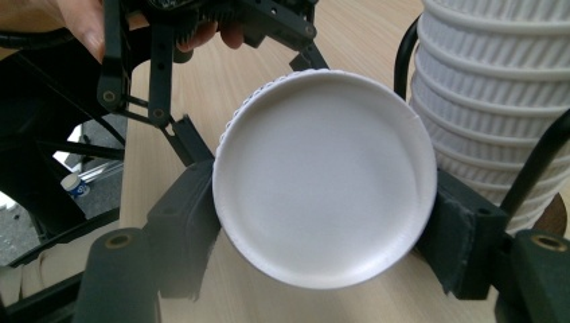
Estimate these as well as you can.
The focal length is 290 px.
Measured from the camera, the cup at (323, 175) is 3.1 inches away.
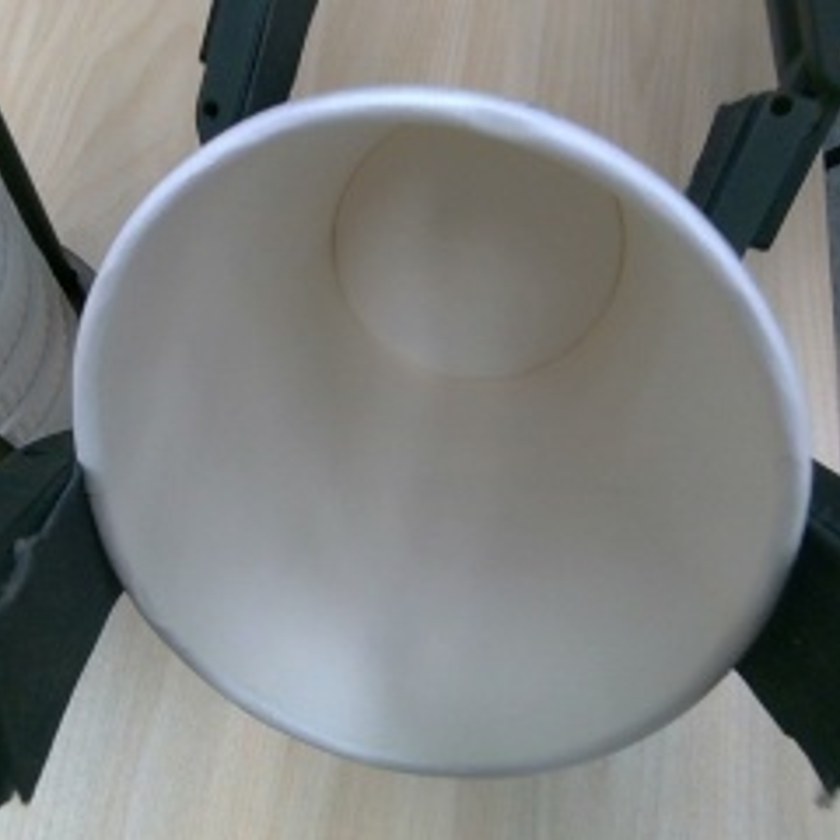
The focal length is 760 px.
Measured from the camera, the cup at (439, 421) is 5.3 inches away.
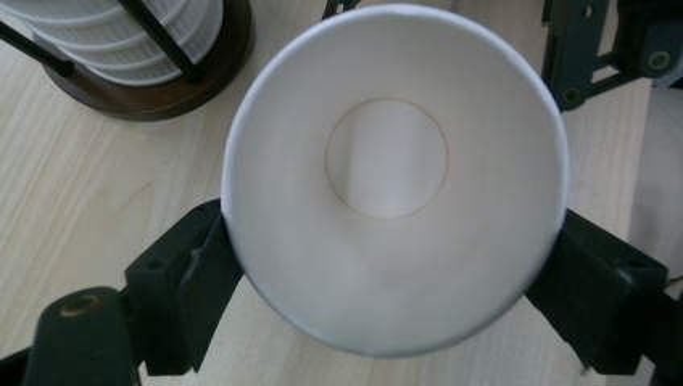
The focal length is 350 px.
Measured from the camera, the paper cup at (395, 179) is 4.4 inches away.
